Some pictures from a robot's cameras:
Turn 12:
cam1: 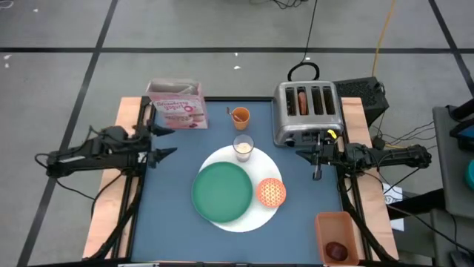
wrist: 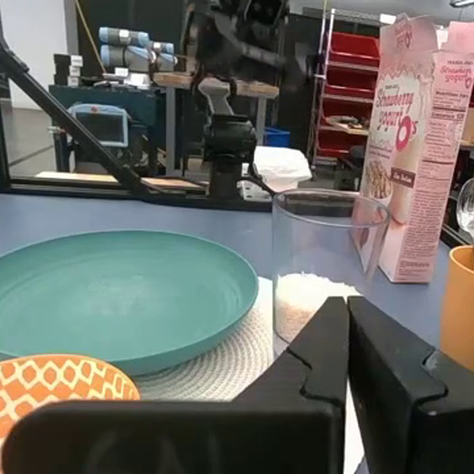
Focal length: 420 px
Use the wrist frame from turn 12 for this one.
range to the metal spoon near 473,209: 384 millimeters
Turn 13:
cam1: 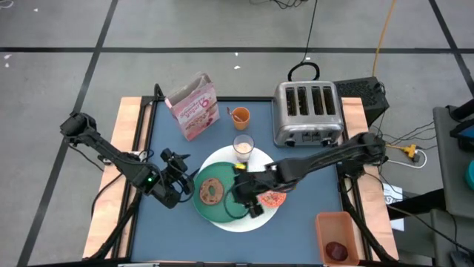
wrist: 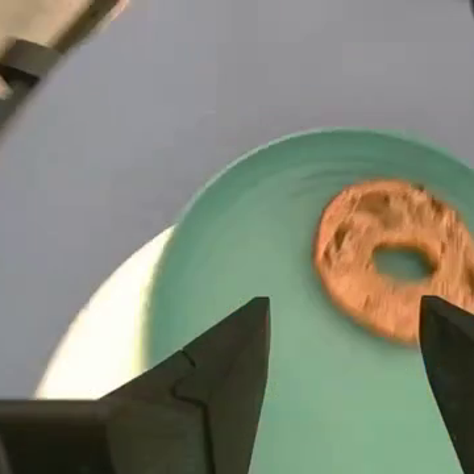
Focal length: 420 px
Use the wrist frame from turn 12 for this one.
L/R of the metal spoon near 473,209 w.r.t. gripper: right
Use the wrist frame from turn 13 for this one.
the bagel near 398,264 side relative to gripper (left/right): right
